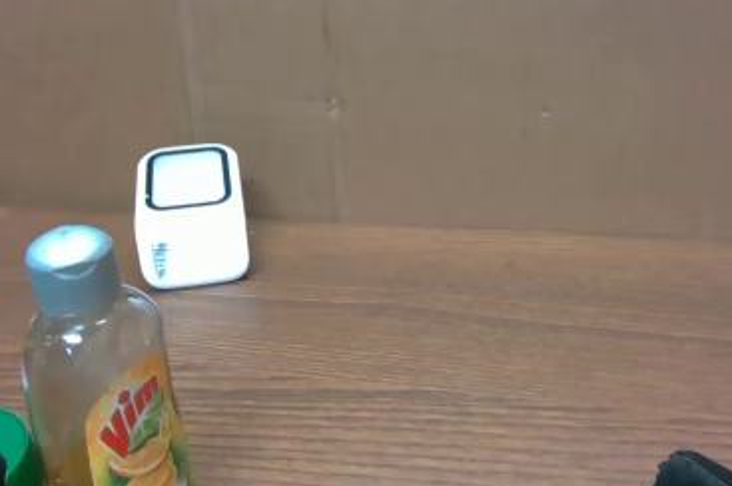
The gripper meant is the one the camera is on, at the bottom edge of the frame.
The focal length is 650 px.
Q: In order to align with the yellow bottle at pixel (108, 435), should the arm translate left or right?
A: left
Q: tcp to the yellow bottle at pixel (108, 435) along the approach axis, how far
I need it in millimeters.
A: 125
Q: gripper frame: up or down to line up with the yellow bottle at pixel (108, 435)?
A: down
